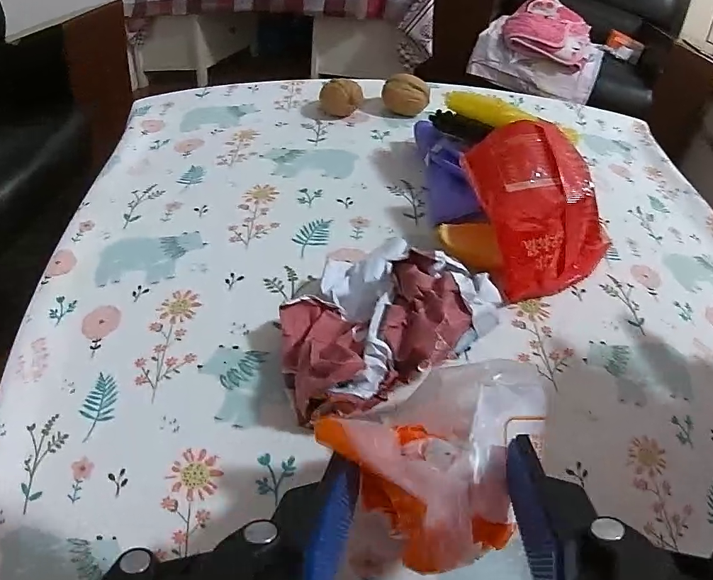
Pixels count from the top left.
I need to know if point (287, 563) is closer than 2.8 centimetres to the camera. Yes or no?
No.
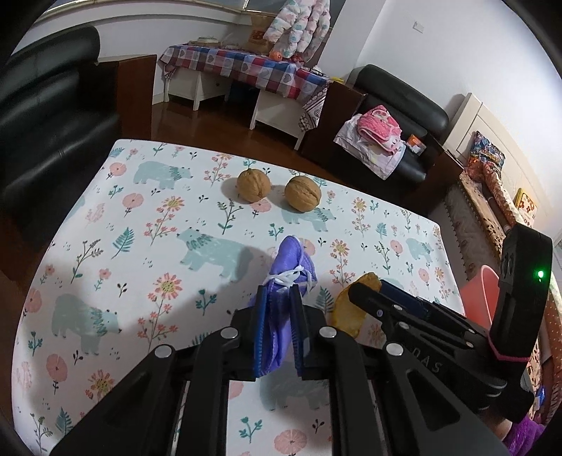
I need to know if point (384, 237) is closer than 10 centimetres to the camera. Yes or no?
No.
